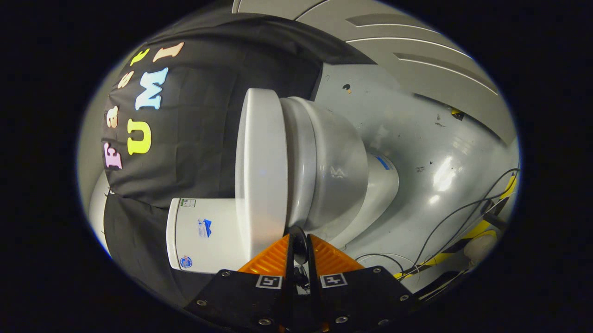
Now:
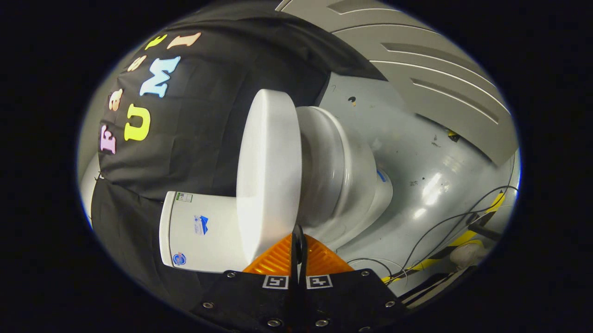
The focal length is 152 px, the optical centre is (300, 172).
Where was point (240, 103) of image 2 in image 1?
[235, 105]
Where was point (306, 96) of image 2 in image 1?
[301, 89]
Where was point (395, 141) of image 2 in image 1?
[396, 125]
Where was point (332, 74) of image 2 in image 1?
[325, 64]
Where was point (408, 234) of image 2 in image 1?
[420, 226]
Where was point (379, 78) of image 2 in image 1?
[369, 63]
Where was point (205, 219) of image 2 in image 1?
[208, 222]
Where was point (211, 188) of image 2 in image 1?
[218, 192]
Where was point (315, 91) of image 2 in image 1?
[309, 83]
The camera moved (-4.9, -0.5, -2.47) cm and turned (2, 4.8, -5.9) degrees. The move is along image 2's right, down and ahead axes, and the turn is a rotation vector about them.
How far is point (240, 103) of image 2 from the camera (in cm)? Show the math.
Match in image 1: (235, 105)
Lens distortion: too large to triangulate
Depth ≈ 84.8 cm
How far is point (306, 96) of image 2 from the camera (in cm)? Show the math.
Match in image 1: (301, 89)
Lens distortion: too large to triangulate
Depth ≈ 99.0 cm
